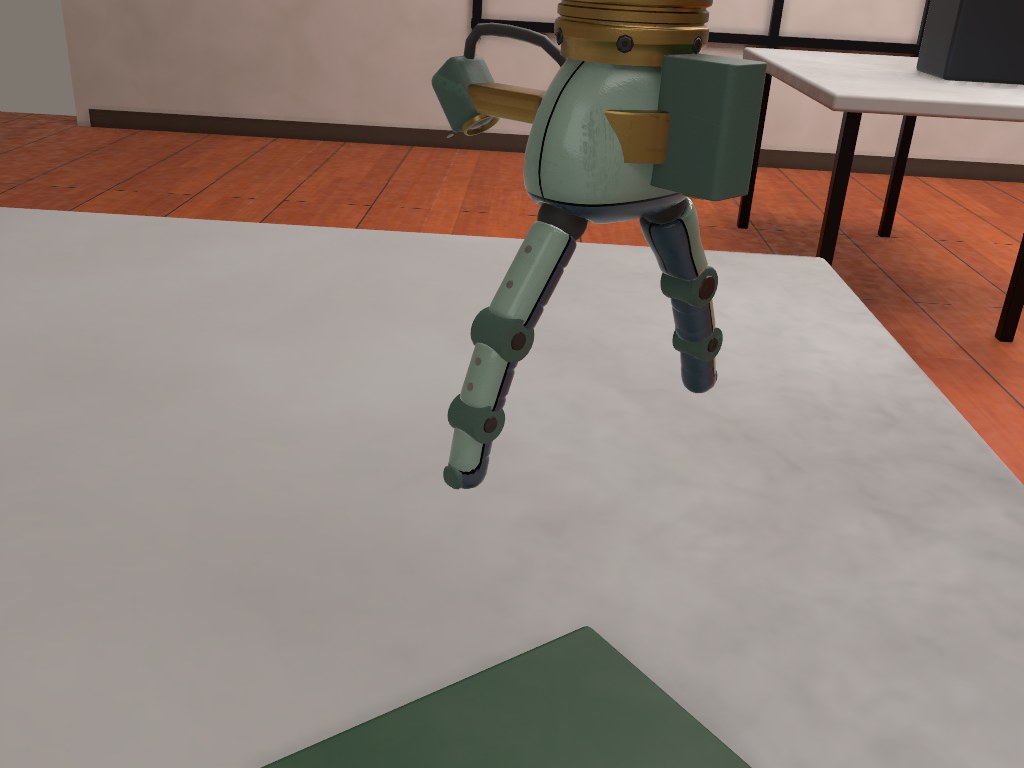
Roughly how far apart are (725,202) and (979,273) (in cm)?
126.1

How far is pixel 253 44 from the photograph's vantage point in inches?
207.99

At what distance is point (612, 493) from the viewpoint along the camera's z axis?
564 mm

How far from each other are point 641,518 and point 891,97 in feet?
8.340

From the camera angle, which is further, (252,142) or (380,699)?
(252,142)

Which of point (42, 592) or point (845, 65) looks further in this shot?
point (845, 65)

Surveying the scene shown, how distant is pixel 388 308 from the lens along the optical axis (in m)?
0.827

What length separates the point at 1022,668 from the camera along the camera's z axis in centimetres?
44.1

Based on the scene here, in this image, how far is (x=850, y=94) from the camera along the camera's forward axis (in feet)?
8.879

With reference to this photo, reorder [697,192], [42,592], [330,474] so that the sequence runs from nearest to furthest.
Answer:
[697,192] → [42,592] → [330,474]

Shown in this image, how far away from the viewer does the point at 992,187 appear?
5269mm

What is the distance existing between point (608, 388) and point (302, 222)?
340.3cm

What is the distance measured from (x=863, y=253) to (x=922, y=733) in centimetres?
380.6

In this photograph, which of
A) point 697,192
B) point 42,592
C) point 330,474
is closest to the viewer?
point 697,192

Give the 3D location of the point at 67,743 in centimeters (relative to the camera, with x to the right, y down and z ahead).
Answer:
(-17.3, 14.0, 37.2)

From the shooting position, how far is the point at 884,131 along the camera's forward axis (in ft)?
17.556

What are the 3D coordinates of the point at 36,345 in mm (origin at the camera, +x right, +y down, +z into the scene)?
(-356, -29, 716)

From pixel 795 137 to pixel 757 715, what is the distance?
5.417 meters

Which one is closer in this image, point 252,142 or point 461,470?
point 461,470

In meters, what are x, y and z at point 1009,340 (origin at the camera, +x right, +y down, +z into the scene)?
(1.592, -0.139, 3.058)

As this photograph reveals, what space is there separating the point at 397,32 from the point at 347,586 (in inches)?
204.71

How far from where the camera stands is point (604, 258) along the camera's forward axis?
39.19 inches

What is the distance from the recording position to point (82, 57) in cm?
534.6
